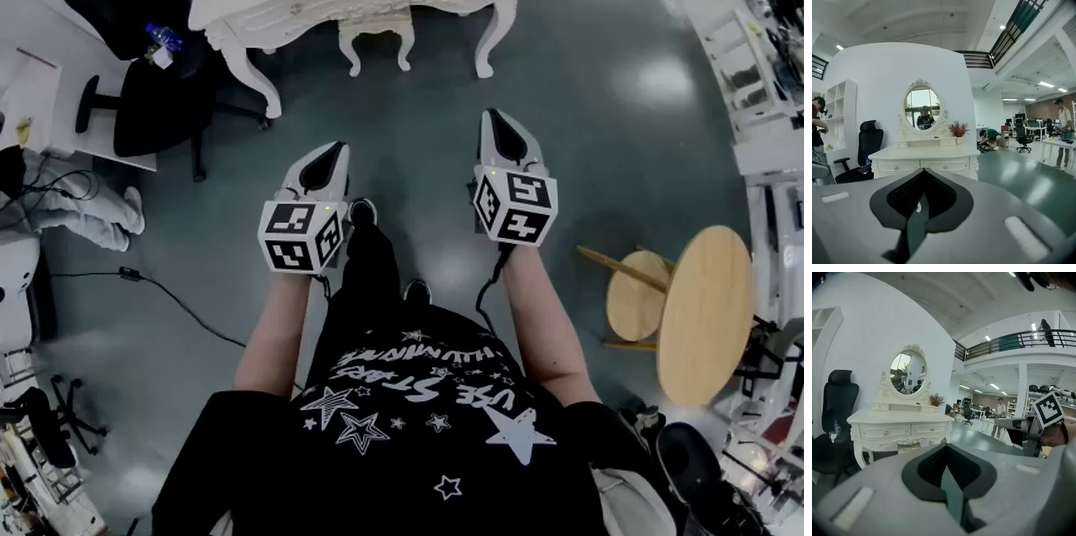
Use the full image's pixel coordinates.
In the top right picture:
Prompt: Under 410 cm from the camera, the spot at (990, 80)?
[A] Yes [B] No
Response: [A]

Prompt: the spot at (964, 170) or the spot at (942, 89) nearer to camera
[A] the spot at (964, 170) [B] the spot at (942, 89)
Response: [A]

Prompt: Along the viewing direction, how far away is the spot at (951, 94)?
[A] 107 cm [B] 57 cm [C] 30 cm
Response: [A]

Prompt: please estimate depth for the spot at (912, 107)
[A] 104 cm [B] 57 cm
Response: [A]

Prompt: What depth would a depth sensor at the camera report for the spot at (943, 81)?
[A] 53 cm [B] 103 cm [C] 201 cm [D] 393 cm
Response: [B]

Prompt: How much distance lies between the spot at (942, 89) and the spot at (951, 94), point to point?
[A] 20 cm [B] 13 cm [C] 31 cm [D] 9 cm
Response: [B]

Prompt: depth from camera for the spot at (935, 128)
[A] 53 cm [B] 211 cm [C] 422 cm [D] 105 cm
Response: [D]

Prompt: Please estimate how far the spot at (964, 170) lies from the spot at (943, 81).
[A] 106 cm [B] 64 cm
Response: [A]

